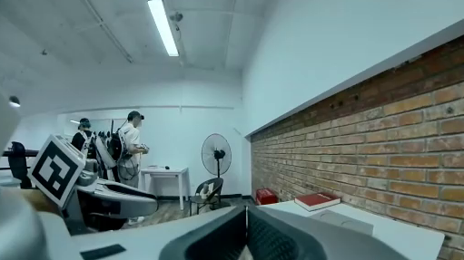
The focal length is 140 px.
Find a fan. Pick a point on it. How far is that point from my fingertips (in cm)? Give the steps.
Where the fingertips would meet: pixel (241, 199), depth ~ 10.7 cm
Fan: pixel (216, 154), depth ~ 240.4 cm
Ahead = object depth - fingertip depth = 240.4 - 10.7 = 229.7 cm
Right of the fingertips ~ -59.1 cm
Down from the fingertips ~ 30.0 cm
Distance = sqrt(ahead**2 + right**2 + down**2) = sqrt(229.7**2 + (-59.1)**2 + 30.0**2) = 239.1 cm
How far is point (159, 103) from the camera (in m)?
2.707
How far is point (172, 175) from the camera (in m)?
2.235
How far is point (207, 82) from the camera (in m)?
2.991
